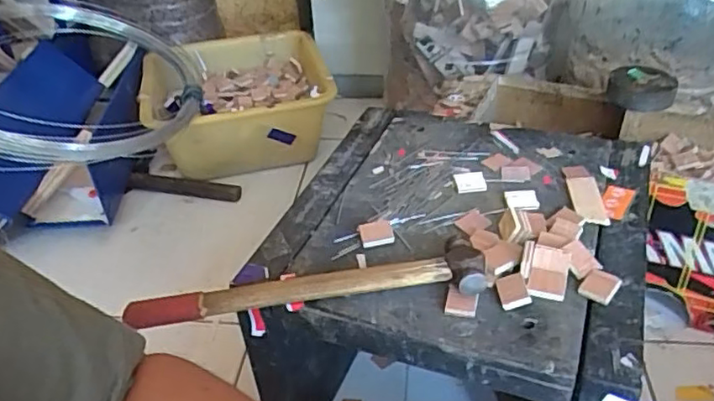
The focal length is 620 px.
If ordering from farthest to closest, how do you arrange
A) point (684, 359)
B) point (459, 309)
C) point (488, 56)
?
point (488, 56) → point (684, 359) → point (459, 309)

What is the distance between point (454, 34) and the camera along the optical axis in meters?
0.774

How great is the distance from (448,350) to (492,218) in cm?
13.0

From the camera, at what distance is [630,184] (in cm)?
51.0

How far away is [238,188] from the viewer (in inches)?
33.94

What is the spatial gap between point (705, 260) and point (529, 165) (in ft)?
0.711

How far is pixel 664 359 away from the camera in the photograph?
0.615 metres

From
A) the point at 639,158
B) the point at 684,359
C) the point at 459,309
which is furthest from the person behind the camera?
the point at 684,359

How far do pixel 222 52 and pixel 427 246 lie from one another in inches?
26.39

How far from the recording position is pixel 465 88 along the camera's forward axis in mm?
729

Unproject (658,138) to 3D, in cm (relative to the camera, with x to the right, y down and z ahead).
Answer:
(34.3, -7.0, 70.6)

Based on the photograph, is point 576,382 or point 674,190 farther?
point 674,190

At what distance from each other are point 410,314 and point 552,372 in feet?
0.313

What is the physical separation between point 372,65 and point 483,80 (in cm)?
32.0

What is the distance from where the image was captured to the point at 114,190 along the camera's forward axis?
889 mm

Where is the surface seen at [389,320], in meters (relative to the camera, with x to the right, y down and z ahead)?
(0.021, 0.078, 0.405)

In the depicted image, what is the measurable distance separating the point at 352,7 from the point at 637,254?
0.648m

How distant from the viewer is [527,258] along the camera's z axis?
0.424 metres

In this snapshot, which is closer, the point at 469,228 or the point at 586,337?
the point at 586,337

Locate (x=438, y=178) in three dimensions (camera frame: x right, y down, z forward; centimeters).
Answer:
(6.9, -1.9, 52.7)

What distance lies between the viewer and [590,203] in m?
0.485

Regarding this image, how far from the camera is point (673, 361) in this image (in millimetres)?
614

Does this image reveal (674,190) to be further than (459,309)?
Yes
